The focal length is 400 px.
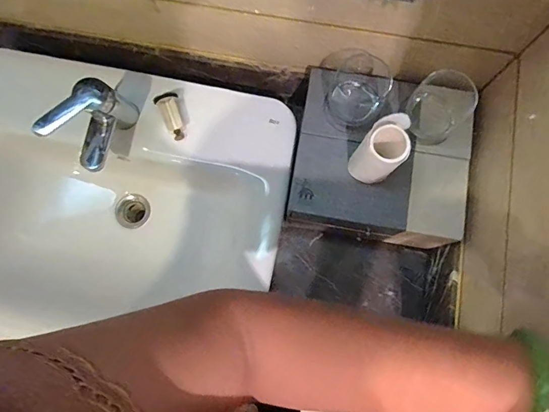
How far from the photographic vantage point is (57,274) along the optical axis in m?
0.68

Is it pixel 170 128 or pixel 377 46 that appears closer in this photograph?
pixel 377 46

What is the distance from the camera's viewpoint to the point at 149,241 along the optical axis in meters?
0.73

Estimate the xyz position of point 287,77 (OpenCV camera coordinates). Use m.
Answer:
(0.021, -0.208, 0.644)

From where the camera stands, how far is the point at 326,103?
0.59 m

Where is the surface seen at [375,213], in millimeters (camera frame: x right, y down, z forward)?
(143, 10, 566)

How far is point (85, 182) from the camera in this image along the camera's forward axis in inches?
26.48

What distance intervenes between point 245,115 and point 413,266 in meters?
0.37

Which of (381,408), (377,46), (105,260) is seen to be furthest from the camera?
(105,260)

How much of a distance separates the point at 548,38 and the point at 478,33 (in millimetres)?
75

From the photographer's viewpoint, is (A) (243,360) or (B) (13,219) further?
(B) (13,219)

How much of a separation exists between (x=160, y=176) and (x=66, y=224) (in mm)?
178

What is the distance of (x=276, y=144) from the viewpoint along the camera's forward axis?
2.075 feet

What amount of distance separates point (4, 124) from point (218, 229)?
0.39 meters

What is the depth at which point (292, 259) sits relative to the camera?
0.69 metres

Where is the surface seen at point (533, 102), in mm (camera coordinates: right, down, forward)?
(309, -123, 475)

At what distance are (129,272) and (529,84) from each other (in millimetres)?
681

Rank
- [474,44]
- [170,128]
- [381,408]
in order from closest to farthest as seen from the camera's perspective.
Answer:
[381,408] → [474,44] → [170,128]

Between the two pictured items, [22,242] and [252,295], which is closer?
[252,295]

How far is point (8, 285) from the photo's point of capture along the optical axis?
649 mm

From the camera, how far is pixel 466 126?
0.56 m

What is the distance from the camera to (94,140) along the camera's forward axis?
1.859 ft

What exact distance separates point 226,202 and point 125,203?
0.20 m
